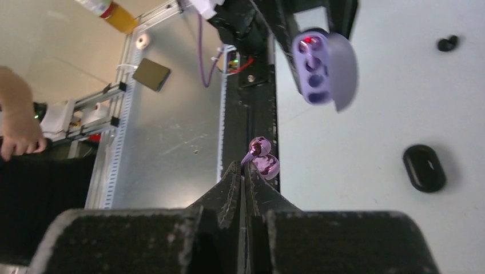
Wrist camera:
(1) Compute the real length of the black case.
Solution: Approximately 6.5 centimetres
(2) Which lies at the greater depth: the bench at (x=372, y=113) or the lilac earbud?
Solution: The bench
